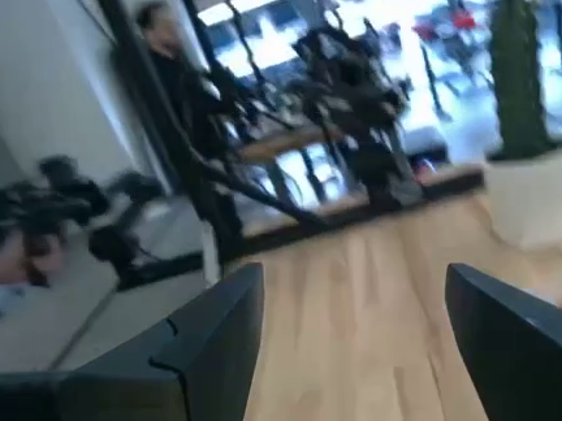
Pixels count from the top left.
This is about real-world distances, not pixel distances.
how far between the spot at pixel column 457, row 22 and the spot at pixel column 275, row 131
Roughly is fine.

Roughly 3002 millimetres

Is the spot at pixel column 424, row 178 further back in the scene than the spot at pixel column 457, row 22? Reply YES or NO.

NO

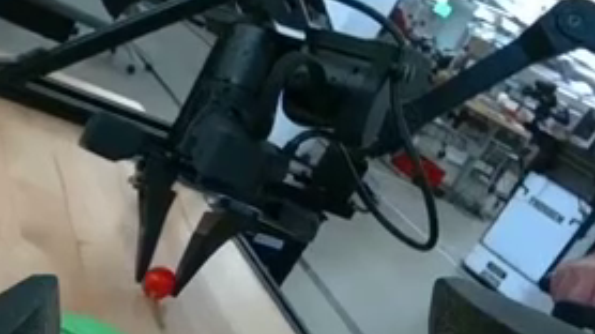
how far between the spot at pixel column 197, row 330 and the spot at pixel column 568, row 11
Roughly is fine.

Roughly 449 millimetres

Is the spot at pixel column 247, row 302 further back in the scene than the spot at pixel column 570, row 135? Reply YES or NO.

NO

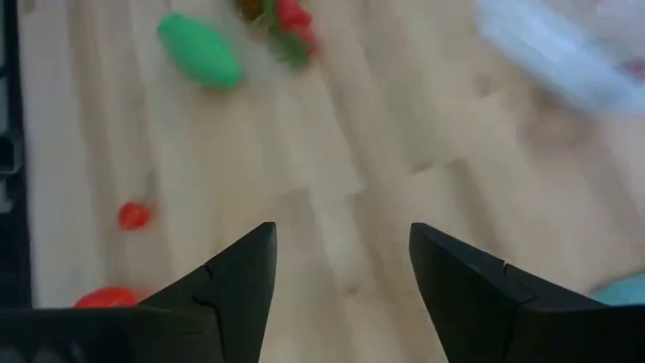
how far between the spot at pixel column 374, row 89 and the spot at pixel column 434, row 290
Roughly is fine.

Roughly 222 millimetres

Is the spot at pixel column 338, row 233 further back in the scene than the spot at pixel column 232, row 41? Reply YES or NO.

NO

